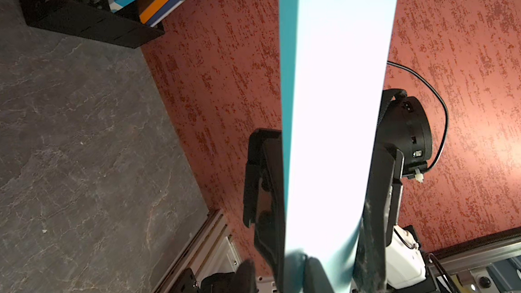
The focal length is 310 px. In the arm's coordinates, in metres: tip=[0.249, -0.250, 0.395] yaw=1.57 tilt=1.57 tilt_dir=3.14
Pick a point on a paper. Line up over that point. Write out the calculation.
Paper: at (338, 21)
Going straight down, the gripper lands at: (280, 274)
Gap right in the image ~ -0.060 m, after correcting for the viewing angle (in raw pixels, the point is right of the landing spot)
Gap up in the image ~ 0.007 m
Image right, in the arm's axes = (cos(yaw), sin(yaw)) = (cos(1.57), sin(1.57)) = (0.001, 1.000)
Image up, in the arm's axes = (-sin(yaw), cos(yaw)) = (-1.000, 0.001)
Move = gap right * image right + gap up * image up = -0.060 * (0.001, 1.000) + 0.007 * (-1.000, 0.001) = (-0.007, -0.060) m
New position = tip + move = (0.249, -0.250) + (-0.007, -0.060) = (0.242, -0.310) m
Distance to move = sqrt((-0.007)**2 + (-0.060)**2) = 0.060 m
Lined up to begin with (within 0.02 m)? 0.060 >= 0.02, so no
